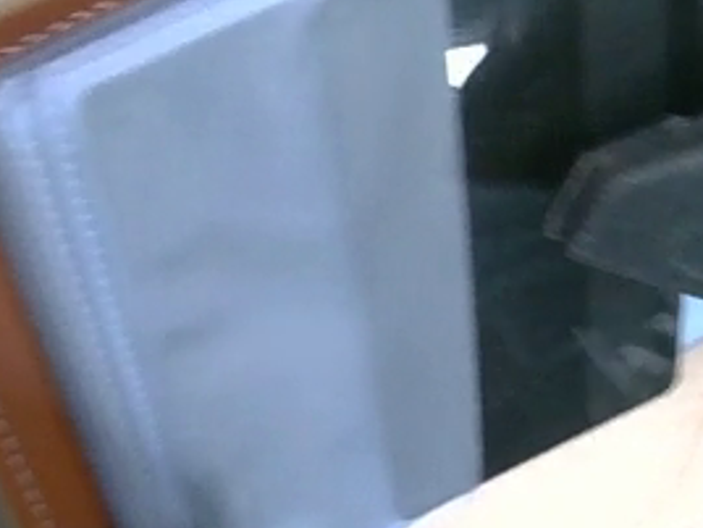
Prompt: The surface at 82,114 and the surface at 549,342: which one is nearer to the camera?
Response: The surface at 82,114

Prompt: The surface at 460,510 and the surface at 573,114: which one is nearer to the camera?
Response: The surface at 573,114

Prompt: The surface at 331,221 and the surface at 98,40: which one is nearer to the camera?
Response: The surface at 98,40

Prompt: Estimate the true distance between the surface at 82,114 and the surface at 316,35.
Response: ~2.8 cm

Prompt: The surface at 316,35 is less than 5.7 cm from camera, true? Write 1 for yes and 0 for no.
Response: 0

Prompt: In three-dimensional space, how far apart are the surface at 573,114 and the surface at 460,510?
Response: ~8.4 cm

